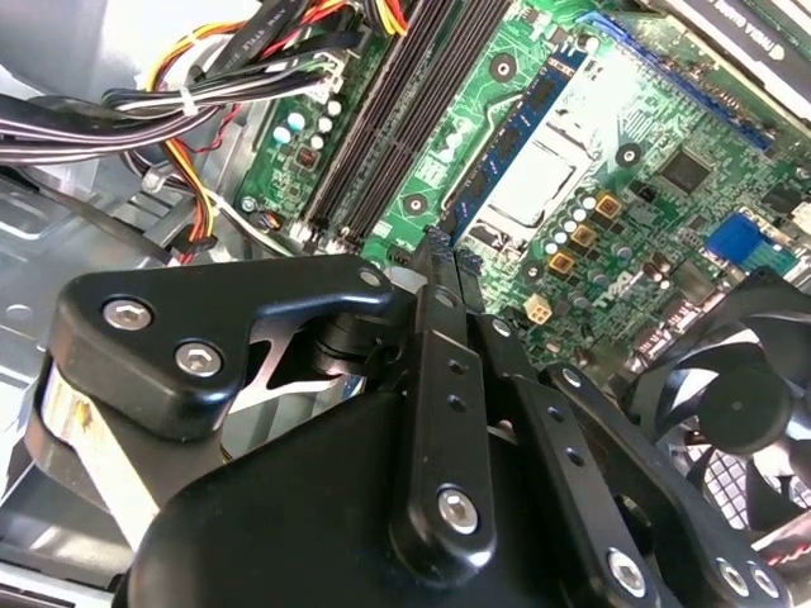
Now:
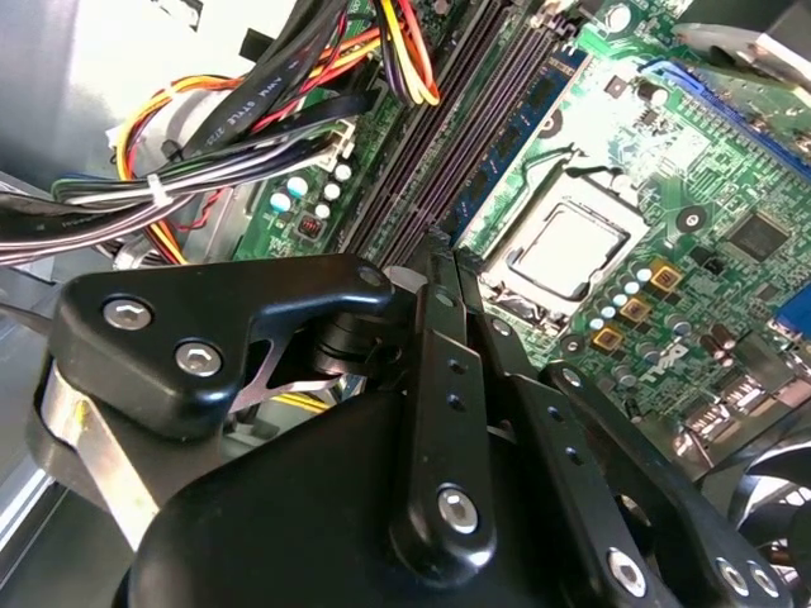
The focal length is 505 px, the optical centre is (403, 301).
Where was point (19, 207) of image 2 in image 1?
[80, 110]
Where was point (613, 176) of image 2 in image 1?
[560, 116]
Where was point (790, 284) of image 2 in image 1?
[715, 215]
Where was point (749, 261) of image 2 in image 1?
[679, 194]
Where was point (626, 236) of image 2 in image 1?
[573, 169]
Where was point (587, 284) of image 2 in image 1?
[542, 212]
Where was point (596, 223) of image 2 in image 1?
[547, 157]
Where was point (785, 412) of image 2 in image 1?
[704, 315]
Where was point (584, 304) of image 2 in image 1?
[541, 232]
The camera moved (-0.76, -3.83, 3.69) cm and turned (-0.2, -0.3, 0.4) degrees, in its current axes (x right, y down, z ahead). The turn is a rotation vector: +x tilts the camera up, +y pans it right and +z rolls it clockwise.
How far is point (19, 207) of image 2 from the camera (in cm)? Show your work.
In image 1: (80, 110)
Lens distortion: small
With the camera's turn undone = (80, 110) rotated by (0.2, 0.3, -0.4) degrees = (82, 111)
Parallax in y = 111 - 207 = -96 px
Pixels from centre = 111 - 301 = -190 px
Depth = (focal length * move down - pixels from centre * move ahead) / parallax = (505 * (-3.83) - (-190) * 3.69) / (-96) = (-1934.15 - (-701.1)) / (-96) = -1233.05 / (-96) = 12.8 cm
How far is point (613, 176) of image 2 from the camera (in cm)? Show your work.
In image 1: (560, 116)
Lens distortion: small
With the camera's turn undone = (560, 116) rotated by (0.2, 0.3, -0.4) degrees = (562, 113)
Parallax in y = 113 - 176 = -63 px
Pixels from centre = 113 - 301 = -188 px
Depth = (focal length * move down - pixels from centre * move ahead) / parallax = (505 * (-3.83) - (-188) * 3.69) / (-63) = (-1934.15 - (-693.72)) / (-63) = -1240.43 / (-63) = 19.7 cm
